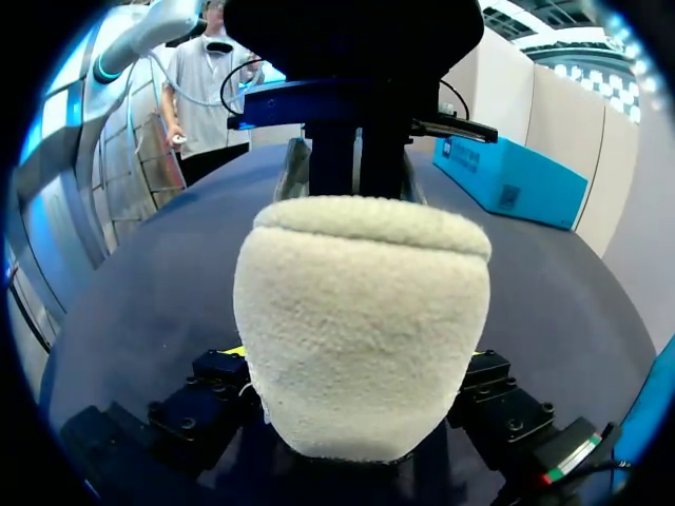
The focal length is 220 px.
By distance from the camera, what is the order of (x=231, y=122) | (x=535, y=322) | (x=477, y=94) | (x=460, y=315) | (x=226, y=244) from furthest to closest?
(x=477, y=94) > (x=226, y=244) > (x=535, y=322) > (x=231, y=122) > (x=460, y=315)

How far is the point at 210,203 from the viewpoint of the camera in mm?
323

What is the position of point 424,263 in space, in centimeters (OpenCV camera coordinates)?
(1.7, 0.1, 5.0)

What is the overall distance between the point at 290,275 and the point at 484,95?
183.6 cm

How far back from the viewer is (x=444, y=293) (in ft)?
0.162

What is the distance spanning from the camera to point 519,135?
1.312 metres

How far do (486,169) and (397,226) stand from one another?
408 mm

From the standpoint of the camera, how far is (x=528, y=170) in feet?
0.923

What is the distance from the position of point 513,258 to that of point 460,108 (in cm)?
156.7

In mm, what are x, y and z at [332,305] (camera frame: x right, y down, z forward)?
(-4, 10, 50)

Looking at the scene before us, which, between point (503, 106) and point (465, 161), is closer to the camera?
point (465, 161)

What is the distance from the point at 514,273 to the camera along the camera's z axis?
212 millimetres

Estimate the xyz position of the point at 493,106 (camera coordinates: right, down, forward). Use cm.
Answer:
(106.0, -114.8, 112.1)

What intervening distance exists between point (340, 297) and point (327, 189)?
0.075 metres

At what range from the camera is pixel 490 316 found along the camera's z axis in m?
0.164

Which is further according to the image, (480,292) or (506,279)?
(506,279)

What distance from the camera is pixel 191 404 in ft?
0.148

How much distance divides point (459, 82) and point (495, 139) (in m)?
1.716

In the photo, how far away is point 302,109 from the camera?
8.1 centimetres

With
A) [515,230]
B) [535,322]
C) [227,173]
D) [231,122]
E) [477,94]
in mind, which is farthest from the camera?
[477,94]

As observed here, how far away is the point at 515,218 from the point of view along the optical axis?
0.342m

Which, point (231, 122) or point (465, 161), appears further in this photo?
point (465, 161)

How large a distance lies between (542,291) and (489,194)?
21.7cm
